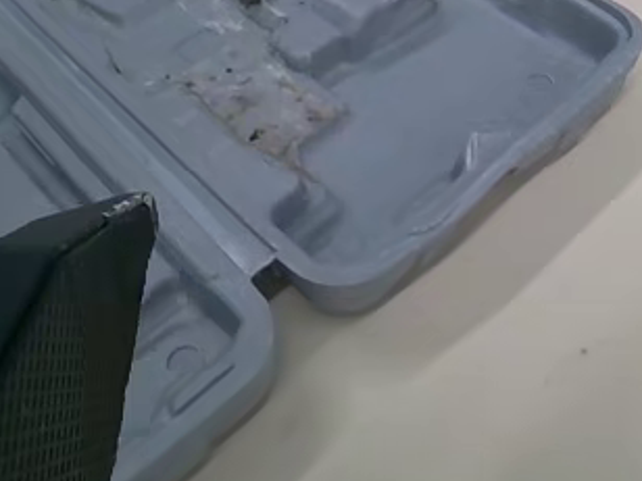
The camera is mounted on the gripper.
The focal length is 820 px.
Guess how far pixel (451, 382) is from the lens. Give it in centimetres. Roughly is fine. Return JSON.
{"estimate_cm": 18}
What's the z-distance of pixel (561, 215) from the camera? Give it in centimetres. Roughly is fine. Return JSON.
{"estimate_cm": 20}
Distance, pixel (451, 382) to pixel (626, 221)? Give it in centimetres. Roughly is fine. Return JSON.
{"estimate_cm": 6}
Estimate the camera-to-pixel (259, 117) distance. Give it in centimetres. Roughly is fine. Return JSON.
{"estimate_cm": 22}
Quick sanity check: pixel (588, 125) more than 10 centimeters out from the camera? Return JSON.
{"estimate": true}
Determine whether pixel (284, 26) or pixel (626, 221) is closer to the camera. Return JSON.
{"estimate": "pixel (626, 221)"}
